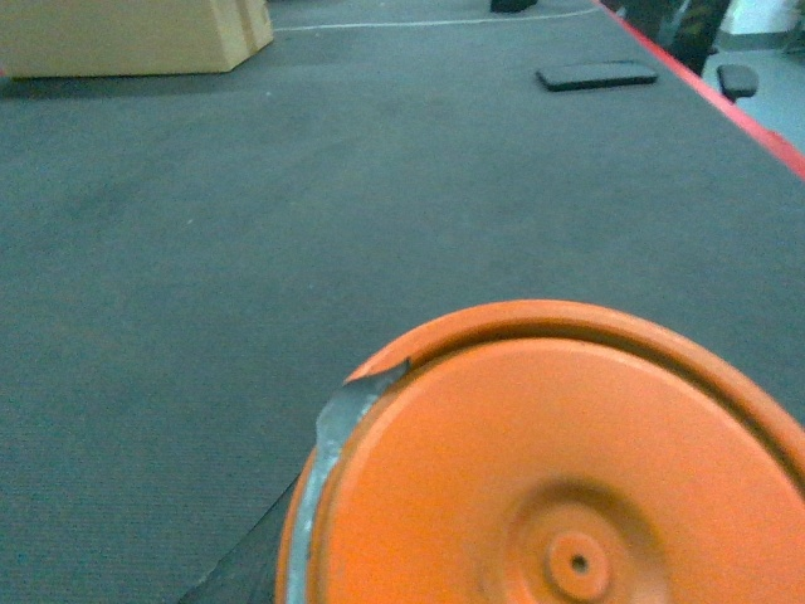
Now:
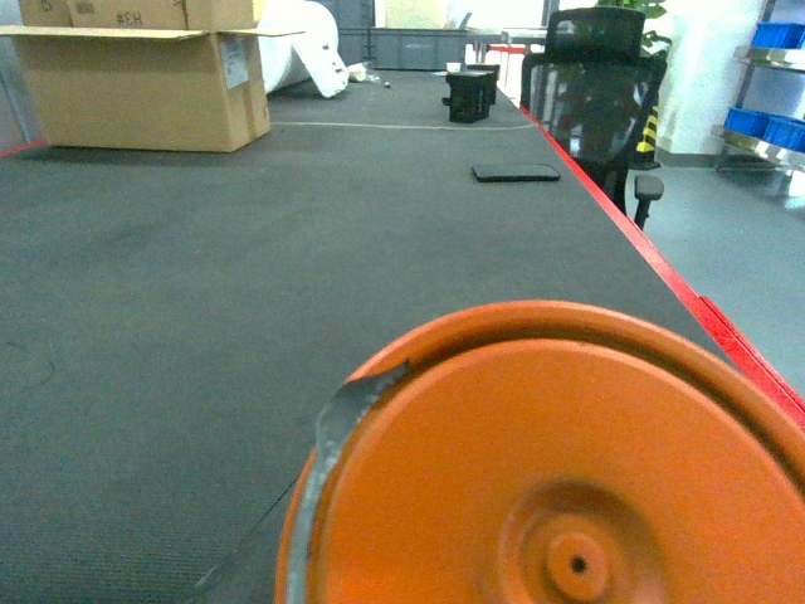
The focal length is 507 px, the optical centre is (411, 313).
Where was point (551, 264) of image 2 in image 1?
[685, 212]
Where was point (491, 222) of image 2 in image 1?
[580, 149]
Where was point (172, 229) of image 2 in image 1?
[157, 187]
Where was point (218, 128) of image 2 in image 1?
[208, 42]
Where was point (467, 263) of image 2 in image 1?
[564, 217]
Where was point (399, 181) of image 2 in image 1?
[445, 97]
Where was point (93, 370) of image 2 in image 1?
[40, 443]
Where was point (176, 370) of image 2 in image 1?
[163, 438]
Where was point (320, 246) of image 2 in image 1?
[354, 200]
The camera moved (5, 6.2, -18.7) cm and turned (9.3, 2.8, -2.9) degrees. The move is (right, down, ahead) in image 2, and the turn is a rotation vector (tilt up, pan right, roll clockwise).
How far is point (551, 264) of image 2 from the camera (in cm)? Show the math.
Same point in image 1: (685, 212)
Lens distortion: small
Without the rotation = (685, 212) rotated by (-9.3, -2.8, 2.9) degrees = (652, 310)
Shift in x = 652 - 551 = 101 px
Pixels from centre = 652 - 411 = 241 px
Depth = (focal length * move right - pixels from centre * move ahead) / shift = (507 * 5 - 241 * (-18.7)) / 101 = (2535 - (-4506.7)) / 101 = 7041.7 / 101 = 69.7 cm
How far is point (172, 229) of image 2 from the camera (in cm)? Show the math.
Same point in image 1: (157, 187)
Lens distortion: small
Without the rotation = (157, 187) rotated by (-9.3, -2.8, 2.9) degrees = (138, 256)
Shift in x = 138 - 172 = -34 px
Pixels from centre = 138 - 411 = -273 px
Depth = (focal length * move right - pixels from centre * move ahead) / shift = (507 * 5 - (-273) * (-18.7)) / (-34) = (2535 - 5105.1) / (-34) = -2570.1 / (-34) = 75.6 cm
